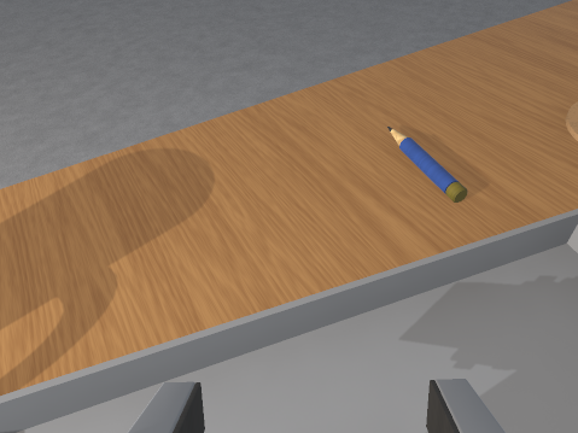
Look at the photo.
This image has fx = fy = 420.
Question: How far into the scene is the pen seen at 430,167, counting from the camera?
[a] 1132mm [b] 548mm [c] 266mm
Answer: [c] 266mm

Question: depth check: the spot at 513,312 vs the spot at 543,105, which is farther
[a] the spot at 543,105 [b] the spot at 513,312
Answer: [a] the spot at 543,105

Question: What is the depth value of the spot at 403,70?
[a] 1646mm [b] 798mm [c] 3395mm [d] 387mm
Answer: [d] 387mm

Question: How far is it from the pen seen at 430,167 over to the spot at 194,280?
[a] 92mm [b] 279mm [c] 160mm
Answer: [c] 160mm

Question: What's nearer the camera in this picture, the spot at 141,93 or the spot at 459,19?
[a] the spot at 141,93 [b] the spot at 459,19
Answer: [a] the spot at 141,93

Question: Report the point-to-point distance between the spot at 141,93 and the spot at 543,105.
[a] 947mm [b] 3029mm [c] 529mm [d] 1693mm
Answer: [d] 1693mm

